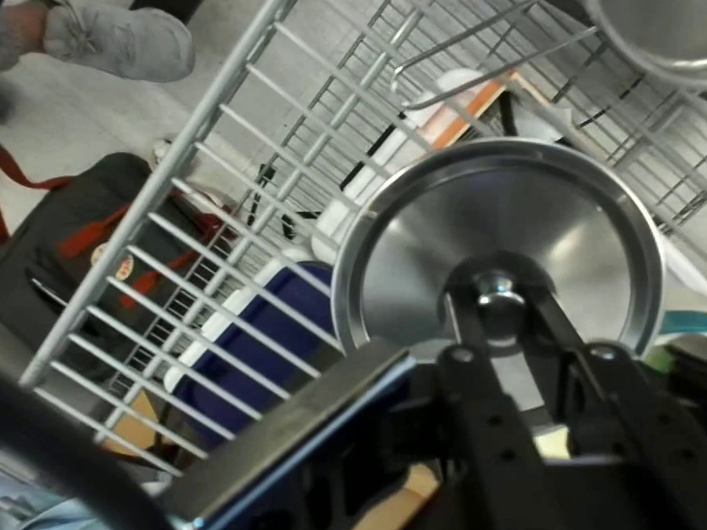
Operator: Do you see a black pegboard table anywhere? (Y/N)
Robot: N
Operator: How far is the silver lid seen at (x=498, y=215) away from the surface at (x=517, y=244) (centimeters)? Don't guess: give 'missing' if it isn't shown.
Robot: It comes to 1.1cm.
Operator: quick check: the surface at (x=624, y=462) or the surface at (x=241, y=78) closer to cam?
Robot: The surface at (x=624, y=462) is closer.
